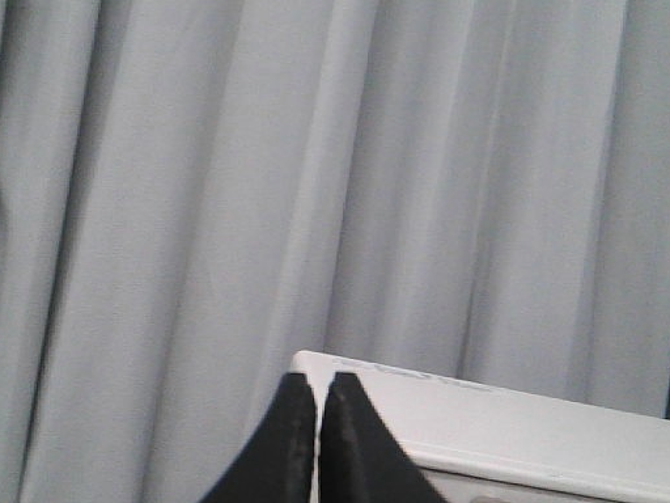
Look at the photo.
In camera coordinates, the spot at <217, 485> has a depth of 7 cm.
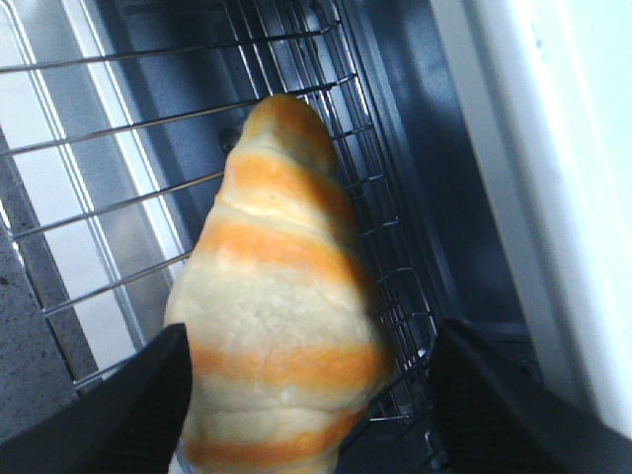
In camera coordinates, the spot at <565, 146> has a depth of 7 cm.
